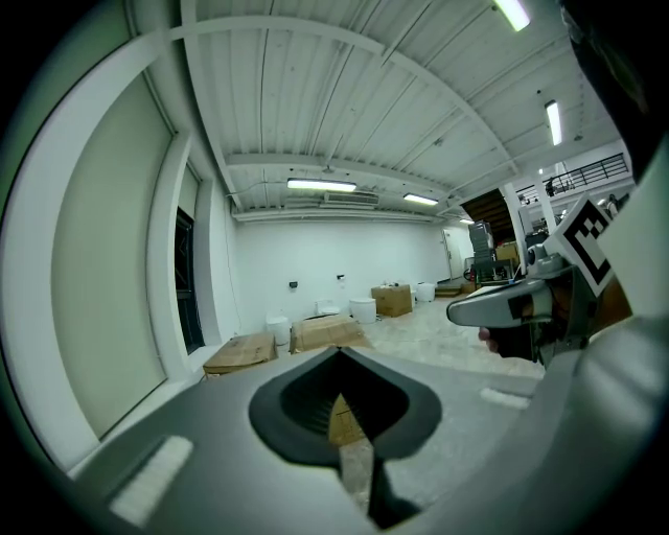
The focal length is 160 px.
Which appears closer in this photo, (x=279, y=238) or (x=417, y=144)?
(x=417, y=144)

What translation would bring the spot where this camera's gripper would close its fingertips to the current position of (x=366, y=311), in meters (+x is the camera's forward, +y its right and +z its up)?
(2.956, 0.554, -0.778)

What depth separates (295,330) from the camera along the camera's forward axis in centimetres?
114.4

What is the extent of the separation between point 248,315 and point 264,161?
261.3cm

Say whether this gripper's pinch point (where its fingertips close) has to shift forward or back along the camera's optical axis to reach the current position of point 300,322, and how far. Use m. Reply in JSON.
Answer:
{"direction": "forward", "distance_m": 1.202}

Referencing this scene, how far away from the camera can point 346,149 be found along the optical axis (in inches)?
78.86

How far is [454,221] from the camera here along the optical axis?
5415 millimetres

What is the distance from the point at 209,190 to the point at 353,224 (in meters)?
3.095

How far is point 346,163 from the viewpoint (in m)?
2.179

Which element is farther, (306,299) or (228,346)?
(306,299)

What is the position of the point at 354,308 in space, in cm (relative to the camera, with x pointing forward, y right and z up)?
(332.6, 35.9, -82.8)

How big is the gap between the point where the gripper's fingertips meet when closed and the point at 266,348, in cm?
125.9

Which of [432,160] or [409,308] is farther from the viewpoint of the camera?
[409,308]

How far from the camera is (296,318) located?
10.172ft

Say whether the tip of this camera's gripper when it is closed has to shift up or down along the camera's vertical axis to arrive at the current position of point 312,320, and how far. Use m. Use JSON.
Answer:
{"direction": "down", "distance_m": 0.388}

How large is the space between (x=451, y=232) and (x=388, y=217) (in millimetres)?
3543

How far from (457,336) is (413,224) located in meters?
3.983

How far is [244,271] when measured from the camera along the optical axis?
281.2cm

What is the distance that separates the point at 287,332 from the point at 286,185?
8.559 feet

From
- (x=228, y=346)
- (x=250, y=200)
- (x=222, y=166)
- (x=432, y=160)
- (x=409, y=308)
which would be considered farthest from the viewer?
(x=409, y=308)

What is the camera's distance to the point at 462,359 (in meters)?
1.195

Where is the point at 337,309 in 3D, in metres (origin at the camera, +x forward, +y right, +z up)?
(2.923, -0.020, -0.746)

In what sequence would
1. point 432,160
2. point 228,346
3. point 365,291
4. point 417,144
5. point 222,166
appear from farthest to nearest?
point 365,291
point 432,160
point 417,144
point 222,166
point 228,346

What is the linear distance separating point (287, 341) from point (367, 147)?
336.3 cm

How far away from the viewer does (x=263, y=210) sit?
9.220 feet

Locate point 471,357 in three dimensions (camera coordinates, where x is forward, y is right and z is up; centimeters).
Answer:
(116.7, 132.5, -87.0)

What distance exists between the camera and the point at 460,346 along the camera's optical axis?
1.446 metres
